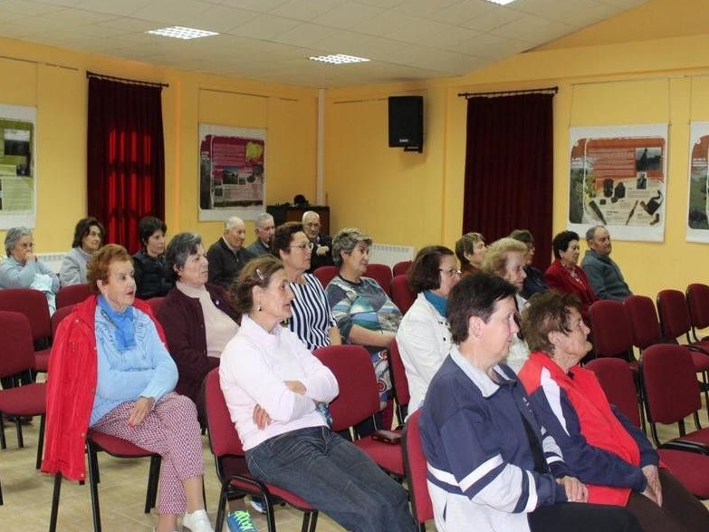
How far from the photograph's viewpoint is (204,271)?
4.24 metres

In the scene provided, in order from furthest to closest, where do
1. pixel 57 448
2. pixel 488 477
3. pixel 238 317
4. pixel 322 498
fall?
1. pixel 238 317
2. pixel 57 448
3. pixel 322 498
4. pixel 488 477

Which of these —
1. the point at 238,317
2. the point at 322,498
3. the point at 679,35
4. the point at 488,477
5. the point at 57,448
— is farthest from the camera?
the point at 679,35

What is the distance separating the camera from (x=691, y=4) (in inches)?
383

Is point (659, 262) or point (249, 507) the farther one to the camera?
point (659, 262)

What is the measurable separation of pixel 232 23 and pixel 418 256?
503 centimetres

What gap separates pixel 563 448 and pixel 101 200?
803cm

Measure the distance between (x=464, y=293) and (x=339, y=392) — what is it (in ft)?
3.28

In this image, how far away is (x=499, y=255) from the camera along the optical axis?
4464mm

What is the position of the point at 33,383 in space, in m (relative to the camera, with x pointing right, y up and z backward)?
(-1.63, -0.60, -4.55)

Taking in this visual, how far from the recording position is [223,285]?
678 centimetres

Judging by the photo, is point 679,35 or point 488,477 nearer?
point 488,477

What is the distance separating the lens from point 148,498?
4.02m

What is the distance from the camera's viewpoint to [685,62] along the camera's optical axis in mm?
9583

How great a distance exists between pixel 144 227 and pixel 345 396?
3.39 metres

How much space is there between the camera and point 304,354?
3.41 meters

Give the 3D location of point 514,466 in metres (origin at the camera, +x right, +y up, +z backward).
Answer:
(0.43, -0.54, -2.47)

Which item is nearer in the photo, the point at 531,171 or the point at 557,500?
the point at 557,500

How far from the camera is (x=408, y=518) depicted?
2875mm

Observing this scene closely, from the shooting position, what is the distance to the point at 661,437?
549cm

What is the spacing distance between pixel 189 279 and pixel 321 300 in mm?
670

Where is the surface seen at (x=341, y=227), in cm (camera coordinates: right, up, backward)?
(-18, 53, -1274)

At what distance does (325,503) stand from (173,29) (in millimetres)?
6761
